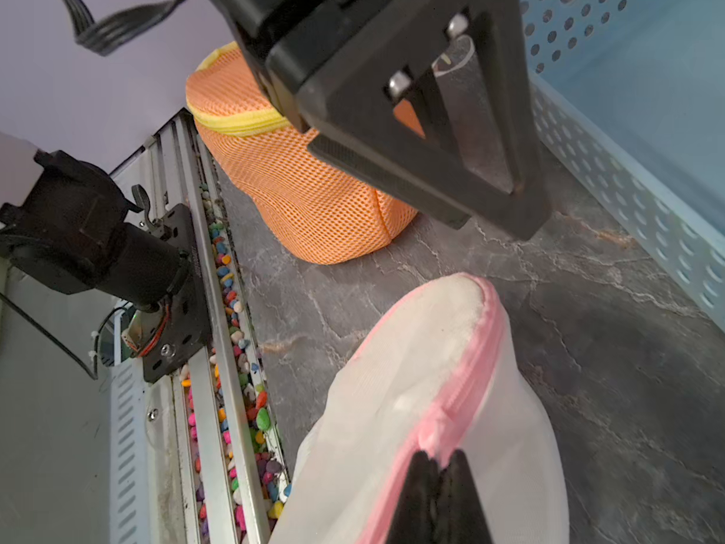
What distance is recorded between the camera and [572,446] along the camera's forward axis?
0.196 meters

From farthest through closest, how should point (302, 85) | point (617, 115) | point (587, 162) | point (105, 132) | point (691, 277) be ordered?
point (105, 132) → point (617, 115) → point (587, 162) → point (691, 277) → point (302, 85)

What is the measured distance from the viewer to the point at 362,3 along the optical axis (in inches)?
3.42

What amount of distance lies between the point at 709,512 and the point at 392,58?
21.7 cm

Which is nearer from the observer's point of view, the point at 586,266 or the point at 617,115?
the point at 586,266

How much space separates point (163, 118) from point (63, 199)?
1.072 feet

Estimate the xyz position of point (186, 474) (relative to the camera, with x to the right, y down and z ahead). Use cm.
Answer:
(-13.1, 14.5, 34.5)

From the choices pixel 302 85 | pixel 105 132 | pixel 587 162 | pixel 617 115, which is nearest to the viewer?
pixel 302 85

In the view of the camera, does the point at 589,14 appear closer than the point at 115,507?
Yes

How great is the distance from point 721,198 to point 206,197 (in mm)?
510

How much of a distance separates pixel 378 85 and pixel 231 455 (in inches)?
12.31

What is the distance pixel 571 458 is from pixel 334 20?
0.212 metres

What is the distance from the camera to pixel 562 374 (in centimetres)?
21.1

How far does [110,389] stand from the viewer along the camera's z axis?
44.1cm

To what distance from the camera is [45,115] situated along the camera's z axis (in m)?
0.600

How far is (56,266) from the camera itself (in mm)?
360

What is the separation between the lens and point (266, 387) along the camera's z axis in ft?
1.137

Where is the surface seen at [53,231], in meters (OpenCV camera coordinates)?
(-0.228, -0.030, 0.346)

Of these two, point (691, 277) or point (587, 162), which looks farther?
point (587, 162)

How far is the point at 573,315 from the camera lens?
0.718 ft

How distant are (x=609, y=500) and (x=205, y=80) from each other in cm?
32.9

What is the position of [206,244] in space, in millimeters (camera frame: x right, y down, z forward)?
(-163, -29, 469)

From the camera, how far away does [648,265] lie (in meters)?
0.205
